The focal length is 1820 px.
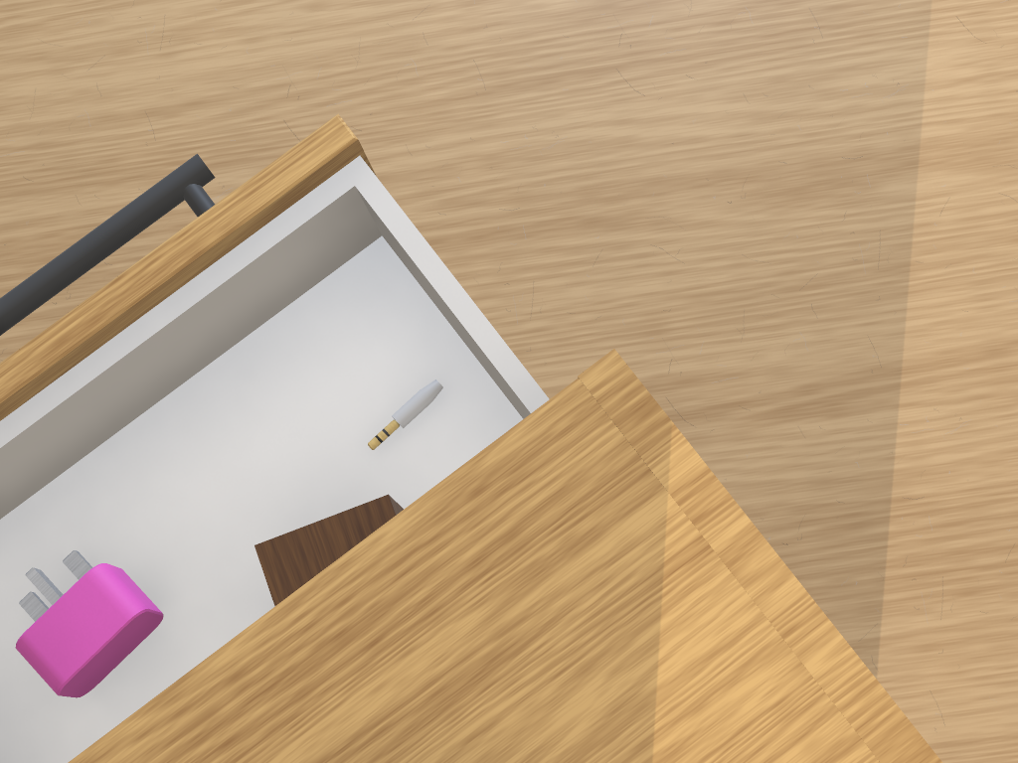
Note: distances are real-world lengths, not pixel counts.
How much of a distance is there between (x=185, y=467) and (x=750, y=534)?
0.23 m

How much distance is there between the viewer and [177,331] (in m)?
0.65

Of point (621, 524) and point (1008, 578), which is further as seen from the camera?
point (1008, 578)

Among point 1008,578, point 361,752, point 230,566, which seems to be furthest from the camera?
point 1008,578

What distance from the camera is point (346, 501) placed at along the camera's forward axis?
26.93 inches

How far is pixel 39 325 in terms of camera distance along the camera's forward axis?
103.4 centimetres

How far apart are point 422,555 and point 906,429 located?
465mm

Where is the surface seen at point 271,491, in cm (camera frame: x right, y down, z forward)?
(-8.9, 4.1, 68.7)

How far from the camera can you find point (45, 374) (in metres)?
0.63

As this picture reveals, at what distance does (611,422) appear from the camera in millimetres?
586

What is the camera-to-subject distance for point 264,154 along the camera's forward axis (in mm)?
1044

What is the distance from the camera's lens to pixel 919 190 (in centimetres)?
100.6

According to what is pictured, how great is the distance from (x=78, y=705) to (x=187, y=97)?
474 millimetres

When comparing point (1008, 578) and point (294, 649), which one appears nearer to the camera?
point (294, 649)

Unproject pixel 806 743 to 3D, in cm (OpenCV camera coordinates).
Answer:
(9.1, 11.1, 56.0)

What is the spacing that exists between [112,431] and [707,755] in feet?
0.88

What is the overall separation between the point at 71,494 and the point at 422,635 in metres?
0.18

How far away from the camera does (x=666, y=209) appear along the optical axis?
1016 mm

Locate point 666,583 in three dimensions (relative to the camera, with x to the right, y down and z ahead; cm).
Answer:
(5.0, 6.4, 57.4)

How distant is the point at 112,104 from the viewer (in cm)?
105.8

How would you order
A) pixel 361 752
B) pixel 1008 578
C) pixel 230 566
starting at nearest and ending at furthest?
pixel 361 752 < pixel 230 566 < pixel 1008 578

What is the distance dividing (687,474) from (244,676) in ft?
0.51

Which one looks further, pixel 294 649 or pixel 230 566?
pixel 230 566
